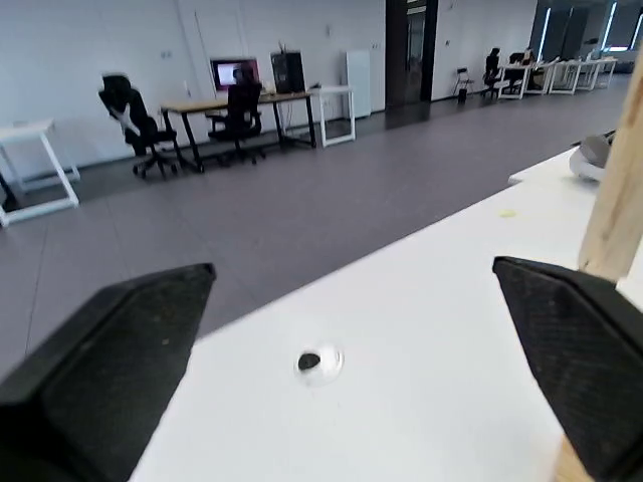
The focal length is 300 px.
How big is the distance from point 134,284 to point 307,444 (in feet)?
0.897

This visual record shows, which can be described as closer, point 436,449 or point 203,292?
point 203,292

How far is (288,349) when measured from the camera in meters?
0.375

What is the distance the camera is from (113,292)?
0.208ft

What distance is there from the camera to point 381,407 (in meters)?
0.307

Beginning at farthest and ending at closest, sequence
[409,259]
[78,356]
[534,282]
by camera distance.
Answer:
[409,259] > [534,282] > [78,356]

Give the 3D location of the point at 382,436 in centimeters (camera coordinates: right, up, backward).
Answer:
(3.9, -16.8, -28.3)

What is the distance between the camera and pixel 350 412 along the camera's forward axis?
0.305 m

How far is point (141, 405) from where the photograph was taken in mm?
63

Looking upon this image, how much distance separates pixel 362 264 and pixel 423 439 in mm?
292

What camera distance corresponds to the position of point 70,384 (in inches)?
1.90

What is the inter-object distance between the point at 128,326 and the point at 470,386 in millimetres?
340

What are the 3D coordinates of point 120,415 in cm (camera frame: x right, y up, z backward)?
(-4.2, -3.0, -5.7)

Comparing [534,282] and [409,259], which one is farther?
[409,259]

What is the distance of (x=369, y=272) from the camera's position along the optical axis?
50.4 centimetres

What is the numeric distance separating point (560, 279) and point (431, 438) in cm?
26.6

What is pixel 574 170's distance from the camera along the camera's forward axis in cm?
72.6

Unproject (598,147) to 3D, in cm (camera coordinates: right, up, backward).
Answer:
(56.9, 24.1, -66.9)

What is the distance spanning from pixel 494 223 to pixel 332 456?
0.538 m

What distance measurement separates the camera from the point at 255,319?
424mm

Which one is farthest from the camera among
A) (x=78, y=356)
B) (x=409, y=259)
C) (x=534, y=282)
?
(x=409, y=259)

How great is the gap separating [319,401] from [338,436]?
40mm

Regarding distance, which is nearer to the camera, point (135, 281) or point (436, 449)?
point (135, 281)
